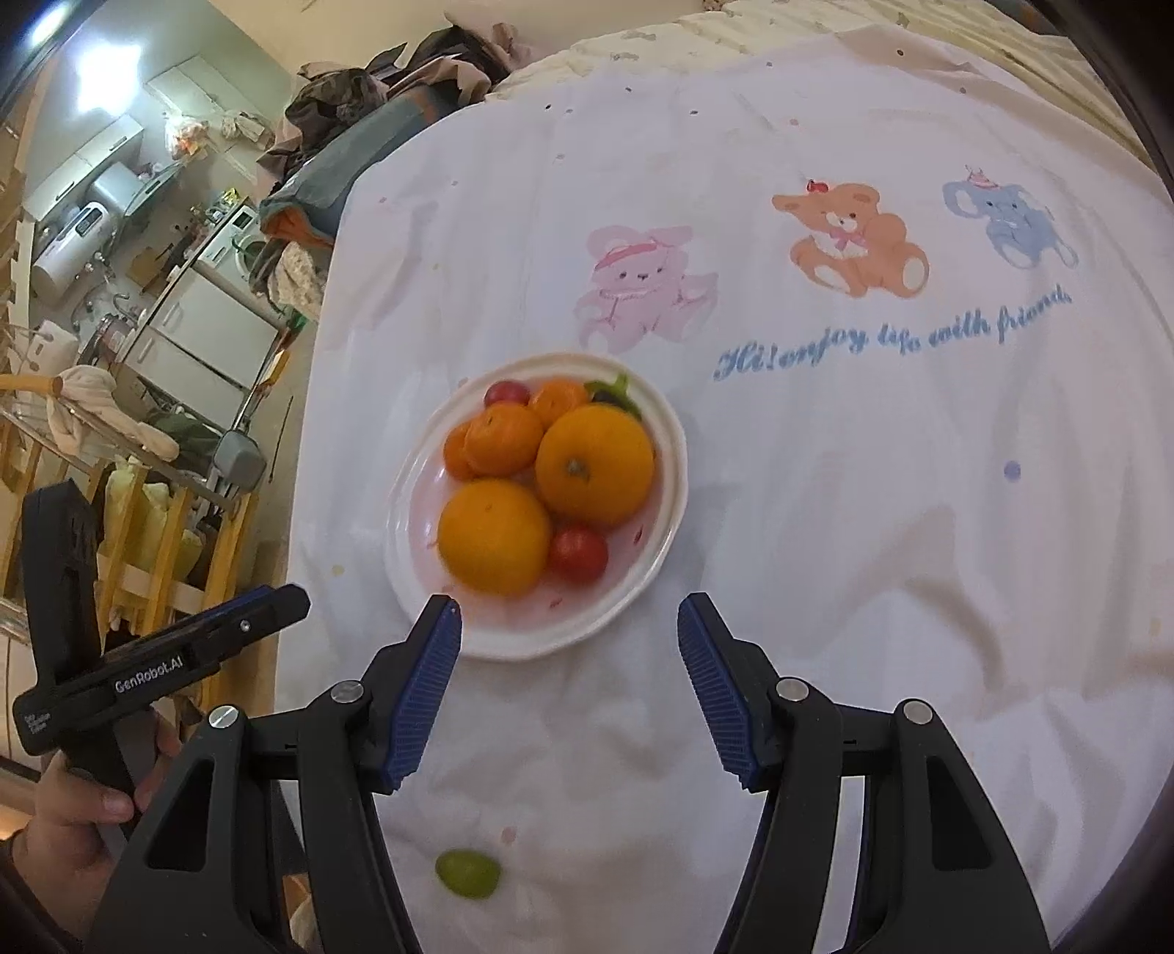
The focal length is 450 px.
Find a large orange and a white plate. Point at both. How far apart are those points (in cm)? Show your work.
Large orange: pixel (596, 461), depth ≈ 21.3 cm
White plate: pixel (552, 617), depth ≈ 22.9 cm
Offset in the image plane ≈ 8.3 cm
Depth offset = 22.9 - 21.3 = 1.6 cm
Straight-line distance = sqrt(offset in the image plane^2 + depth offset^2) = sqrt(8.3^2 + 1.6^2) = 8.5 cm
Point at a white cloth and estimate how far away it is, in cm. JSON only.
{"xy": [927, 511], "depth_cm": 16.1}
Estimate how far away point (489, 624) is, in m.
0.241
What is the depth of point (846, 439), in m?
0.194
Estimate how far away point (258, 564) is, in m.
1.335
